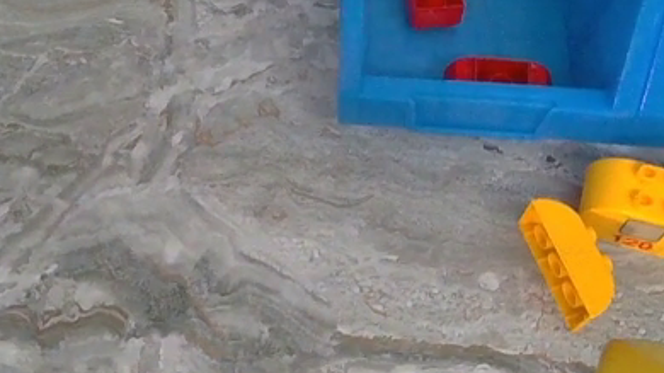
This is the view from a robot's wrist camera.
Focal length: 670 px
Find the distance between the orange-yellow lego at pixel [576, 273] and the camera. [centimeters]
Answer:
32.6
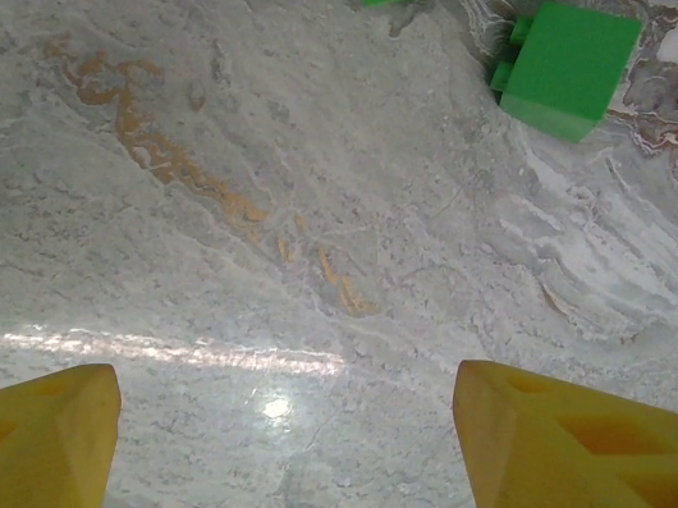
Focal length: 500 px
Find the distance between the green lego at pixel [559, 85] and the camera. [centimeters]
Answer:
15.0
